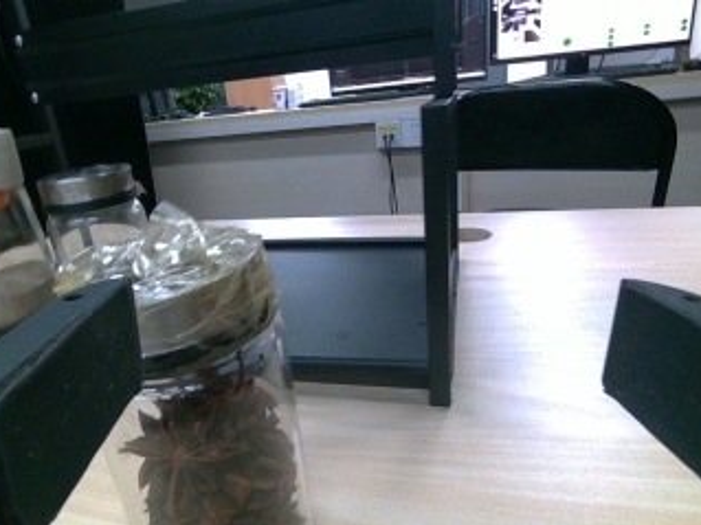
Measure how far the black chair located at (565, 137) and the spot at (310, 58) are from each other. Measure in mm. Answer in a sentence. The actual distance between the black chair located at (565, 137) and the spot at (310, 58) is close to 786 mm.
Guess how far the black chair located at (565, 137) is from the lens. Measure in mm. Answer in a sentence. In camera coordinates, the black chair located at (565, 137) has a depth of 1010 mm.
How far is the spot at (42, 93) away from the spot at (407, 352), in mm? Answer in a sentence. Measured in 3D, the distance from the spot at (42, 93) to the spot at (407, 352) is 460 mm.
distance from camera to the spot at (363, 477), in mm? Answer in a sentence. The spot at (363, 477) is at a depth of 191 mm.
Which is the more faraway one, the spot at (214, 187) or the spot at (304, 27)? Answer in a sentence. Measured from the camera, the farther of the spot at (214, 187) and the spot at (304, 27) is the spot at (214, 187).
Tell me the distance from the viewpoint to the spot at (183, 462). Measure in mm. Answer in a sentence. Along the camera's viewing axis, the spot at (183, 462) is 139 mm out.
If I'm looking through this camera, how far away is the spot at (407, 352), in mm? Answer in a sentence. Looking through the camera, the spot at (407, 352) is about 258 mm away.
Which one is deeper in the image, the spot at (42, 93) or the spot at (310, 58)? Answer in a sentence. Given the spot at (310, 58) and the spot at (42, 93), the farther one from the lens is the spot at (42, 93).
